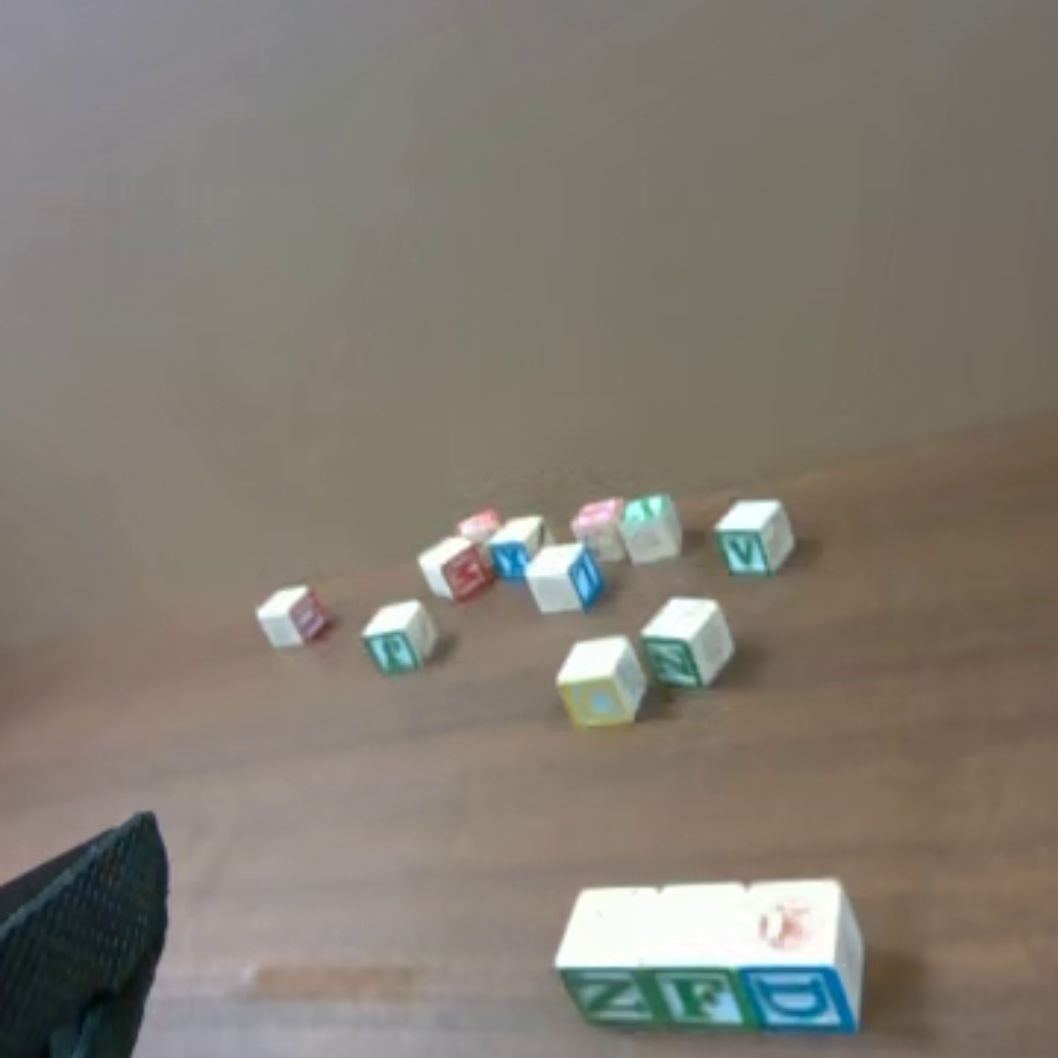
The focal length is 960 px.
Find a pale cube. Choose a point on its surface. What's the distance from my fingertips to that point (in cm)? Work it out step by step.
Where the fingertips would meet: at (623, 877), depth: about 9.5 cm
Pale cube: at (598, 677), depth: about 44.1 cm
Forward = object depth - fingertip depth = 44.1 - 9.5 = 34.6 cm
Right of the fingertips: about -1.2 cm
Down from the fingertips: about 3.5 cm
Straight-line distance = sqrt(forward^2 + right^2 + down^2) = sqrt(34.6^2 + (-1.2)^2 + 3.5^2) = 34.8 cm
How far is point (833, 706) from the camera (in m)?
0.409
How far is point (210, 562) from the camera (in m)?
0.801
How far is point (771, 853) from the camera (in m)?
0.347
